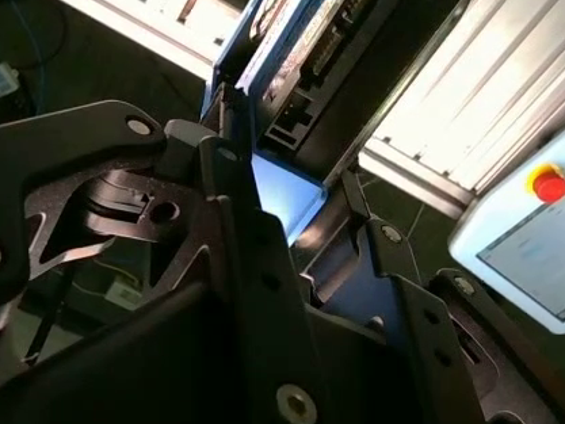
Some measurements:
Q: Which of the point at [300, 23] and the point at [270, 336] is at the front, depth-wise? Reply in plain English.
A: Going with the point at [270, 336].
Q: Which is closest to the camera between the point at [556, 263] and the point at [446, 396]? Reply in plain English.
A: Going with the point at [446, 396].
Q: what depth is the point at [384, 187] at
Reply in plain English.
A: 160.7 centimetres.
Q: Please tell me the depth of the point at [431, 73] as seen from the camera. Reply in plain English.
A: It's roughly 52.2 centimetres from the lens.
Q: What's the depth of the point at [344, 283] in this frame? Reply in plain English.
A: Roughly 12.3 centimetres from the viewpoint.
